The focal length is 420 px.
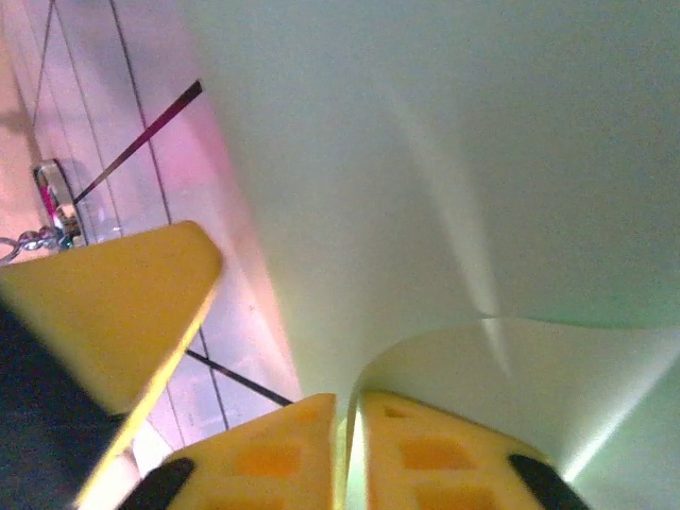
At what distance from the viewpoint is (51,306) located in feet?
0.24

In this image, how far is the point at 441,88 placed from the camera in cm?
6.2

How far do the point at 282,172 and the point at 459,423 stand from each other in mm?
67

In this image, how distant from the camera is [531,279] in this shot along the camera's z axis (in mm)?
59

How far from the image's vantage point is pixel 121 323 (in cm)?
8.0

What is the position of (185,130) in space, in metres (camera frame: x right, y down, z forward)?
(-0.052, -0.043, 0.140)

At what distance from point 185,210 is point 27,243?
33.2cm

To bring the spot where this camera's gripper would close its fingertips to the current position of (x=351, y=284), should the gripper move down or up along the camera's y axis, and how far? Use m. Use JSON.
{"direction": "up", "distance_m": 0.029}

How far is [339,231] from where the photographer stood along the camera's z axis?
3.54 inches

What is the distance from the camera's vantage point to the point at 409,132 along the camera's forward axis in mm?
69

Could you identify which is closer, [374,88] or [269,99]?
[374,88]

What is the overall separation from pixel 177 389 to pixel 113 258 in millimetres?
189

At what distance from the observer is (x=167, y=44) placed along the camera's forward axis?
133 millimetres

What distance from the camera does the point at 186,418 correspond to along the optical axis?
25.1cm

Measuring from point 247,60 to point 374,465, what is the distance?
0.09 metres

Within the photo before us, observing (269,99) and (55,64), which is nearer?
(269,99)

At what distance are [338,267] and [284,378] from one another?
5.4 cm

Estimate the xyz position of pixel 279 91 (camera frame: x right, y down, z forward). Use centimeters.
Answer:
(-1.3, -3.7, 9.3)

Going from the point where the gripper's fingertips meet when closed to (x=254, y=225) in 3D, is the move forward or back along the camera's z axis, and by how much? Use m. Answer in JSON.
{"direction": "forward", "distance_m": 0.026}

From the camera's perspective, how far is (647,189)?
46mm

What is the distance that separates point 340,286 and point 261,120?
45 millimetres

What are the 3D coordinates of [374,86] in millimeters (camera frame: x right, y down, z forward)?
(6, -30, 72)

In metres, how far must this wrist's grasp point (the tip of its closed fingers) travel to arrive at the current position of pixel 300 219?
0.05

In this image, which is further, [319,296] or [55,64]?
[55,64]

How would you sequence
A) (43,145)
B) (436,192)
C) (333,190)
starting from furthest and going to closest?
(43,145) > (333,190) > (436,192)

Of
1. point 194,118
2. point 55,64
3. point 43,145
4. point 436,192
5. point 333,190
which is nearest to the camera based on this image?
point 436,192

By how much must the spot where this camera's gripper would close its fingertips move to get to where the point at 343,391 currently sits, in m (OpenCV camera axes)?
(-0.001, -0.001, 0.012)
